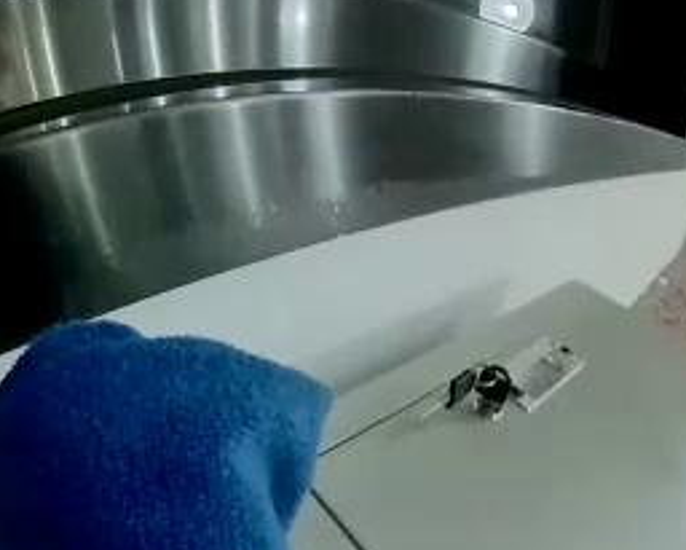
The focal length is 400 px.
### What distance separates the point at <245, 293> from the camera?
25.9 cm

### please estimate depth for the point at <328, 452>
22.2 cm

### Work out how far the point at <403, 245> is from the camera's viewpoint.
35.3 cm

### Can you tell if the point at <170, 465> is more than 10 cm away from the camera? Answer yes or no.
no

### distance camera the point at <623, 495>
21.7 cm

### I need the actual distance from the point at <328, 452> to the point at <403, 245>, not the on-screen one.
19.1 cm

